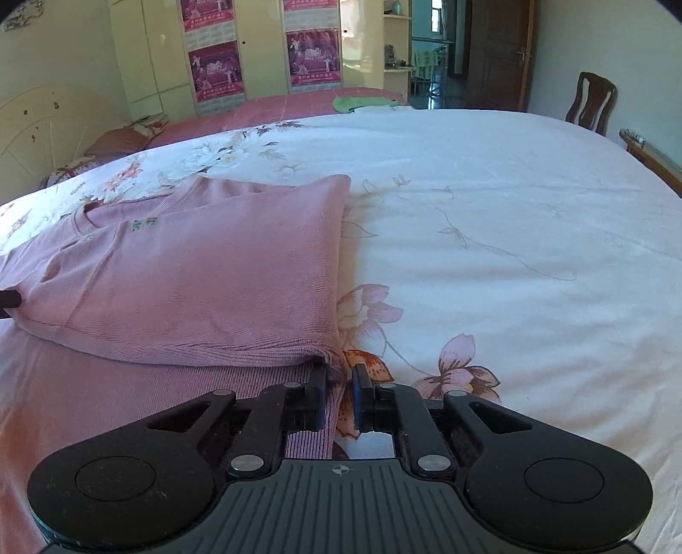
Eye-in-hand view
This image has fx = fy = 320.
Q: In this picture, how far from the camera is pixel (546, 194)? Round it.
A: 0.28m
Q: In this picture, how far from the camera is pixel (328, 226)? Round it.
A: 0.23m
Q: In this picture, how far from the camera is pixel (441, 451)? Round it.
A: 0.06m
